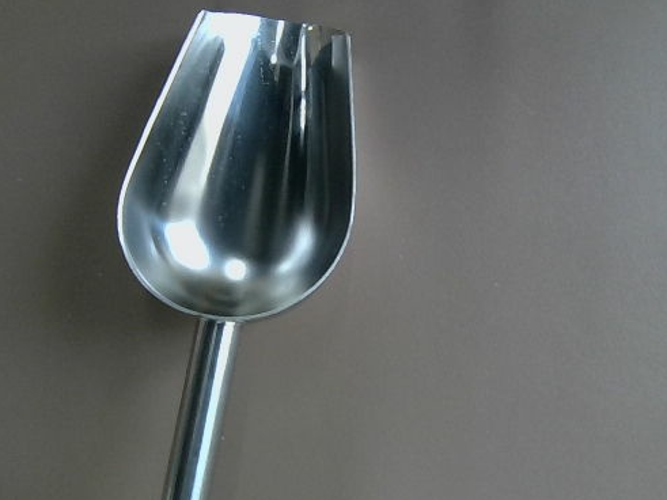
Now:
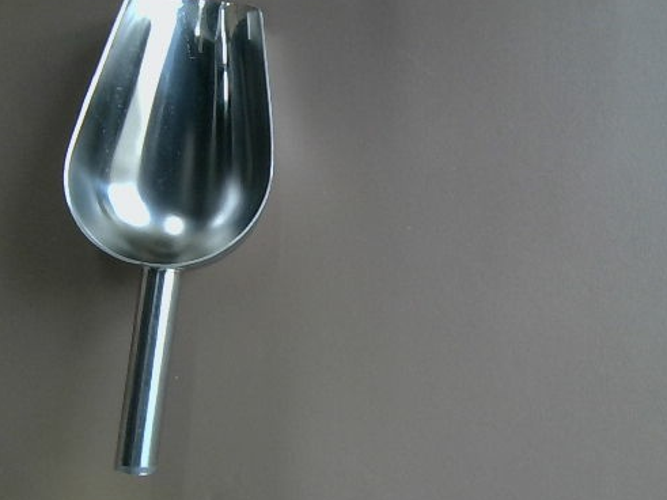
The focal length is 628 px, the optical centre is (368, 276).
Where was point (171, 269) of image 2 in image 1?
[231, 322]
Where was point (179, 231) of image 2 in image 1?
[241, 277]
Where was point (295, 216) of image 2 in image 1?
[368, 264]
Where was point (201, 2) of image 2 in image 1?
[281, 23]
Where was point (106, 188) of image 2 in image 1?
[163, 224]
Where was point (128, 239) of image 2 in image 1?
[184, 284]
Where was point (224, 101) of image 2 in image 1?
[300, 133]
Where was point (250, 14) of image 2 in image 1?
[335, 38]
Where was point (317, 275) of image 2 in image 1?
[389, 332]
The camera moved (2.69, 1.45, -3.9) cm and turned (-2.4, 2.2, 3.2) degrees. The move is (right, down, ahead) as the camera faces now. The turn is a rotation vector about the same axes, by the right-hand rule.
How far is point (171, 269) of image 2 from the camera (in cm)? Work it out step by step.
Match in image 1: (231, 322)
Lens distortion: small
Without the rotation = (231, 322) rotated by (2.4, -2.2, -3.2) degrees = (208, 304)
Shift in x = 208 − 171 = 37 px
Pixels from centre = 208 − 368 = -160 px
Depth = (focal length × move right − pixels from centre × move ahead) ÷ shift = (628 × 2.69 − (-160) × (-3.9)) ÷ 37 = (1689.32 − 624) ÷ 37 = 1065.32 ÷ 37 = 28.8 cm
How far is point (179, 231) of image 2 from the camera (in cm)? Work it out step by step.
Match in image 1: (241, 277)
Lens distortion: small
Without the rotation = (241, 277) rotated by (2.4, -2.2, -3.2) degrees = (215, 258)
Shift in x = 215 − 179 = 36 px
Pixels from centre = 215 − 368 = -153 px
Depth = (focal length × move right − pixels from centre × move ahead) ÷ shift = (628 × 2.69 − (-153) × (-3.9)) ÷ 36 = (1689.32 − 596.7) ÷ 36 = 1092.62 ÷ 36 = 30.4 cm
